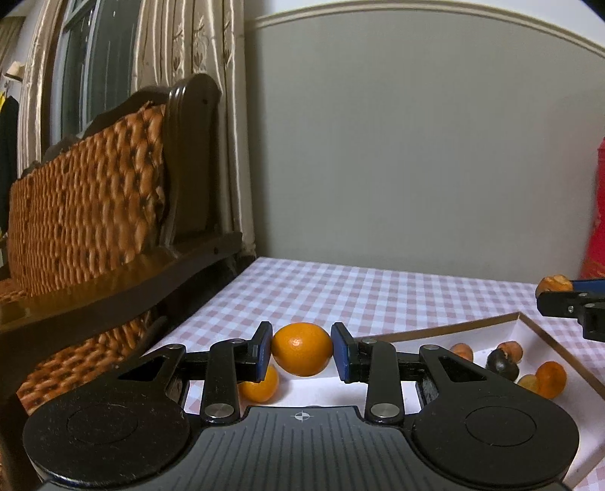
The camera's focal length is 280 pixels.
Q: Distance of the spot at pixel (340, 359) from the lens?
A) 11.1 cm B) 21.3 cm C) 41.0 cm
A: A) 11.1 cm
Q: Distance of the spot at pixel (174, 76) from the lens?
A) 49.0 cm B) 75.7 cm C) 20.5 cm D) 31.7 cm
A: A) 49.0 cm
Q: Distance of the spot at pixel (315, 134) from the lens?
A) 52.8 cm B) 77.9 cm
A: A) 52.8 cm
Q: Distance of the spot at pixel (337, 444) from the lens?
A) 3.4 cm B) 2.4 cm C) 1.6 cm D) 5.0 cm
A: D) 5.0 cm
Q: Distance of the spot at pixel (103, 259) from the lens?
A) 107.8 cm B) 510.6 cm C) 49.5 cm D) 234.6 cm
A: C) 49.5 cm
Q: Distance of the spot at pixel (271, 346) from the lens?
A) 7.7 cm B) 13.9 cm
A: B) 13.9 cm
